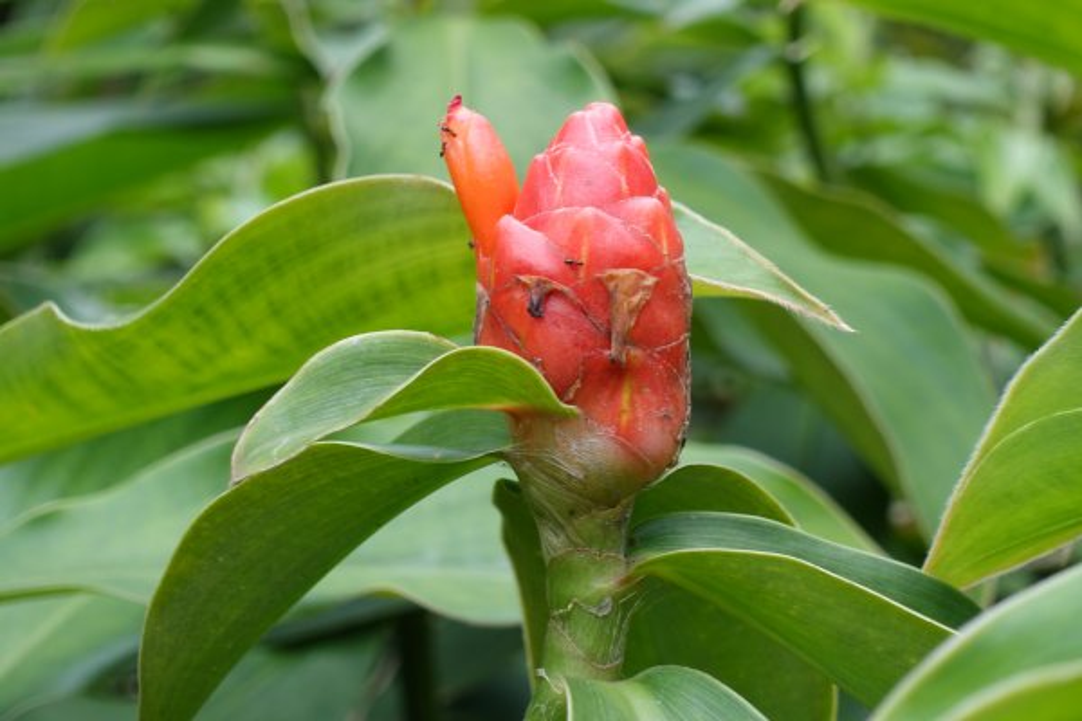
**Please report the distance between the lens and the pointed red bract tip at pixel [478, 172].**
About 51.5 centimeters.

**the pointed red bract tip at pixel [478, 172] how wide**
Probably around 1.5 centimeters.

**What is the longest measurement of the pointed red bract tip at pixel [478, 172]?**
Somewhere around 3.7 centimeters.

